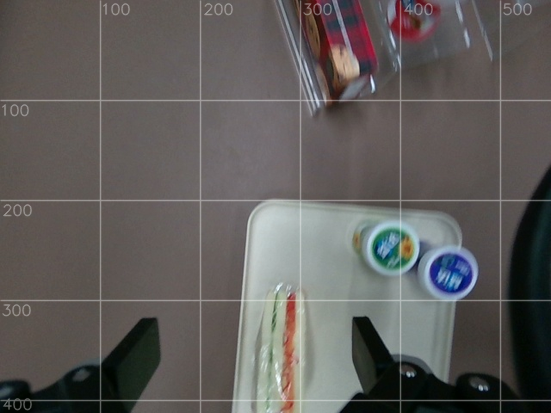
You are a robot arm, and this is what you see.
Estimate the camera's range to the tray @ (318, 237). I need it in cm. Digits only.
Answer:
42.3
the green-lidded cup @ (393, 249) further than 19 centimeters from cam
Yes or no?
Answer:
Yes
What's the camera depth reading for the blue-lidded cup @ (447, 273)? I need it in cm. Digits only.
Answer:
33.8
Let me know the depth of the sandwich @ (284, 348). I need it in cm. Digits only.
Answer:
37.1
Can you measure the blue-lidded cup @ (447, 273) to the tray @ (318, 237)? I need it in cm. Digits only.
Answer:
15.1
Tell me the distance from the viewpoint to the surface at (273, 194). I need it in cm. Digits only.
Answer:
42.4
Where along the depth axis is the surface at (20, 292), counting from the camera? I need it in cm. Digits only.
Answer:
43.3
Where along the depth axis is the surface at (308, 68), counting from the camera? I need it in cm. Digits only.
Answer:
41.4
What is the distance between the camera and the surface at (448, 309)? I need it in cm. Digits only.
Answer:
42.3
